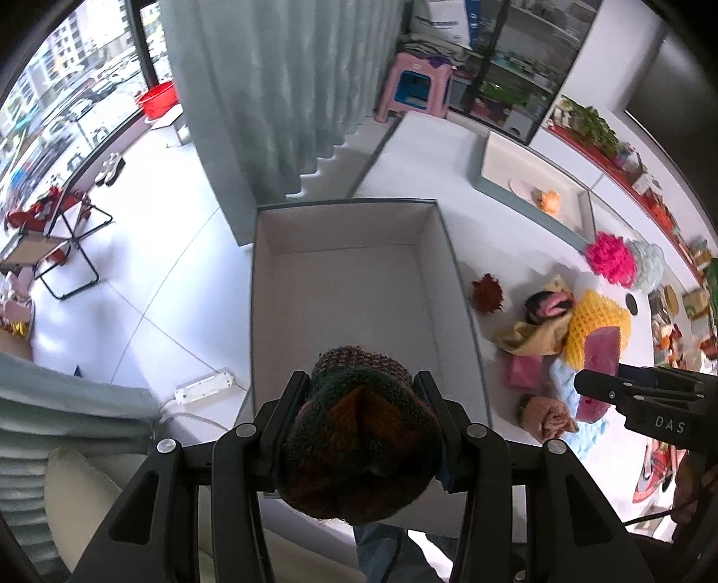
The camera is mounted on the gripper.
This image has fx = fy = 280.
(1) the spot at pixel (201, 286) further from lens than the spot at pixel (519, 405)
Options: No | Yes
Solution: Yes
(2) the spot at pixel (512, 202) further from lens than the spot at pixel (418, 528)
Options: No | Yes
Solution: Yes
